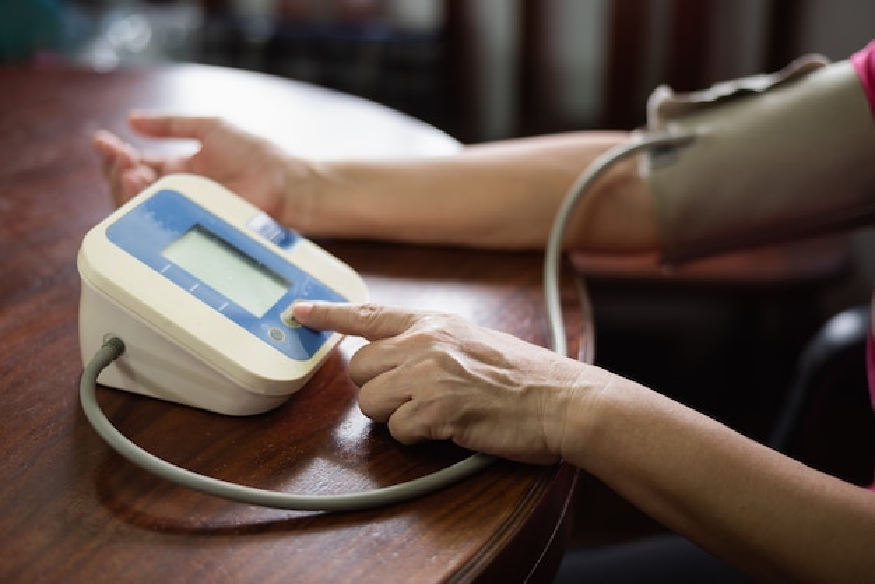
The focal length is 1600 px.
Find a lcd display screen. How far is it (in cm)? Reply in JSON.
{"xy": [227, 270], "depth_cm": 82.9}
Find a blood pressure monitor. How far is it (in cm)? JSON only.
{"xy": [207, 298], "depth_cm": 79.6}
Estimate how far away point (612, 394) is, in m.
0.769
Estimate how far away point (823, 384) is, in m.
1.027
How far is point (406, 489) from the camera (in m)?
0.737
